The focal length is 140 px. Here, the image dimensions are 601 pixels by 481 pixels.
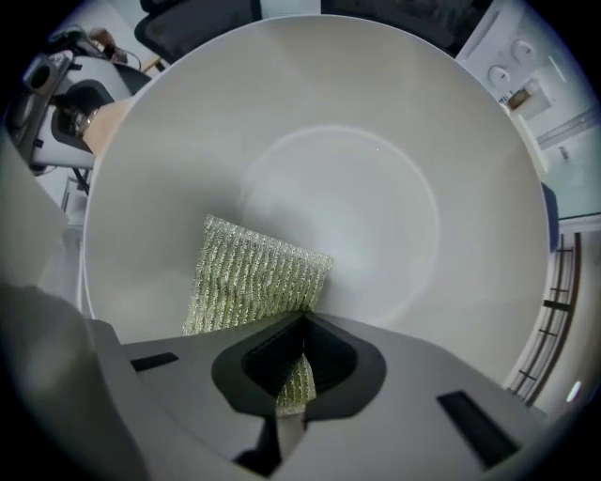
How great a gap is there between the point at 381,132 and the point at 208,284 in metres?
0.200

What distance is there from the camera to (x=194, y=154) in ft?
0.344

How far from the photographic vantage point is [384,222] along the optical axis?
10.6cm

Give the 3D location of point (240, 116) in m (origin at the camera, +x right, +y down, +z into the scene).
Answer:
(-0.056, -0.111, 0.095)

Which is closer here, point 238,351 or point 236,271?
point 238,351

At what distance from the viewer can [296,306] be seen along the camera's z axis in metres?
0.114

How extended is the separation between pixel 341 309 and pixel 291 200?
0.097 meters

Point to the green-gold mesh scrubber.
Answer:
(249,278)

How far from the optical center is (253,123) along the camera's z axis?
94 mm

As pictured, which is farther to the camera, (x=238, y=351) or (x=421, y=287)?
(x=421, y=287)

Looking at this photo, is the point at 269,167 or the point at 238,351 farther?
the point at 269,167

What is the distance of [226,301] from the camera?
0.104 metres

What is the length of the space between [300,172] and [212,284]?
11.6 centimetres

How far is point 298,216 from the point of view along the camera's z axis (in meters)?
0.108

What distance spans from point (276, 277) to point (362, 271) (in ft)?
0.227

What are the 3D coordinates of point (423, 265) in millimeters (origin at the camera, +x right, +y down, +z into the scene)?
(107, 22, 105)

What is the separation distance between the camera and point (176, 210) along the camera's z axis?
105 mm

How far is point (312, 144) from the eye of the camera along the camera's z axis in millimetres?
108
